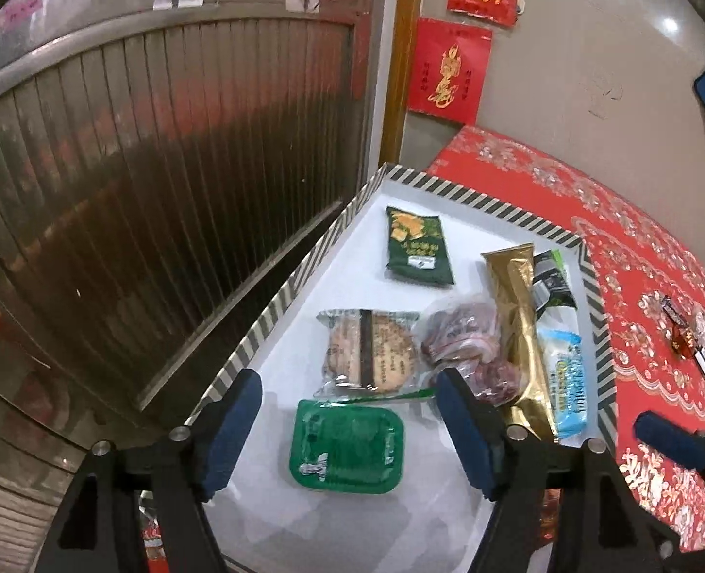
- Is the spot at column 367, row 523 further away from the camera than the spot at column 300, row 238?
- no
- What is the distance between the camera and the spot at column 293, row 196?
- About 19.8 inches from the camera.
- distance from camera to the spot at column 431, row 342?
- Somewhere near 6.3 inches.
